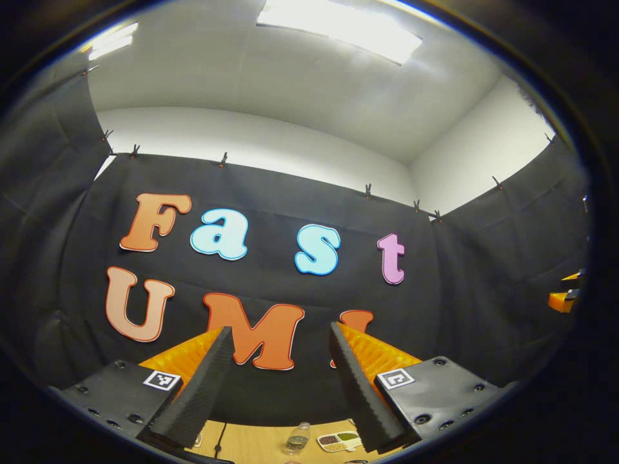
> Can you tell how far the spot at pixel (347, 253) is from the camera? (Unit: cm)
69.4 centimeters
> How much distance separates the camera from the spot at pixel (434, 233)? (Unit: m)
0.879 meters
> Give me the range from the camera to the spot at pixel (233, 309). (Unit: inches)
21.6 inches
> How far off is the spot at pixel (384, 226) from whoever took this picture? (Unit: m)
0.787 meters
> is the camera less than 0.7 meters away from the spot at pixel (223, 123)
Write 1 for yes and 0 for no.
0
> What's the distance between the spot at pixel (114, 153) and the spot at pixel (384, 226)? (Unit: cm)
137.3 centimeters
